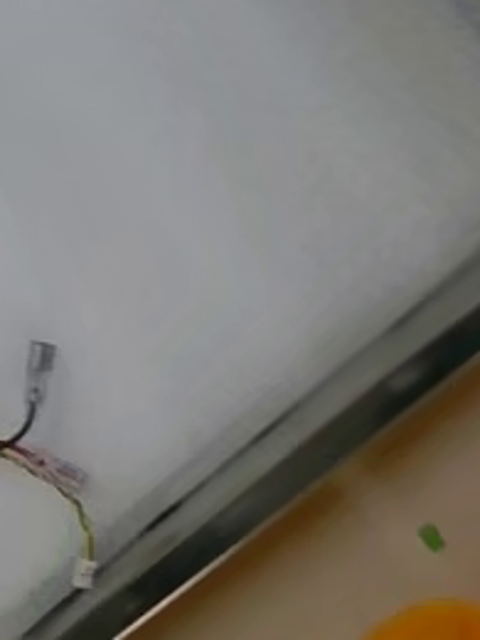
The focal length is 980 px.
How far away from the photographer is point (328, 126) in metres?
0.244

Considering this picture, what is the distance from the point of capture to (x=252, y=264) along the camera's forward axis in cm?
25.4

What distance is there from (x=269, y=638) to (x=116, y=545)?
5.5cm

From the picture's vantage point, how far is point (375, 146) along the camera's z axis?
243 mm

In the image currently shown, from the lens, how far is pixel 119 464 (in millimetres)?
272

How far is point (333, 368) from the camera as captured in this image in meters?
0.253

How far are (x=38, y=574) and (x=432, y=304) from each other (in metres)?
0.141

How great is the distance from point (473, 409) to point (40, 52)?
145 mm

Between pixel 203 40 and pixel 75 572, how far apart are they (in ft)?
0.490

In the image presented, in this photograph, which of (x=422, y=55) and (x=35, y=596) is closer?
(x=422, y=55)

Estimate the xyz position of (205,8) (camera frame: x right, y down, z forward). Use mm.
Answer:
(-8, -74, 247)

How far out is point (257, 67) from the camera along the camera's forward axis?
0.809 ft

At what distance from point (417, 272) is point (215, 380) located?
0.060 m

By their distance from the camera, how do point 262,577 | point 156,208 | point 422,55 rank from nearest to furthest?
point 422,55, point 156,208, point 262,577

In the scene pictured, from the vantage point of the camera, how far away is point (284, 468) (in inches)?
9.36

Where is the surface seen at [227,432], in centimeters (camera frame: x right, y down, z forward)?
(-0.3, 3.1, 26.2)

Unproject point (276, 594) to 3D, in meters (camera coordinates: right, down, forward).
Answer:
(0.011, 0.081, 0.280)

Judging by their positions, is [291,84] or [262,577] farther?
[262,577]

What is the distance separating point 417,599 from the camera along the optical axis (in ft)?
0.886

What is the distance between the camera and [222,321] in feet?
0.847

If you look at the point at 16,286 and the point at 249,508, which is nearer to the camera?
the point at 249,508

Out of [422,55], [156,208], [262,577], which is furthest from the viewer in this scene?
[262,577]
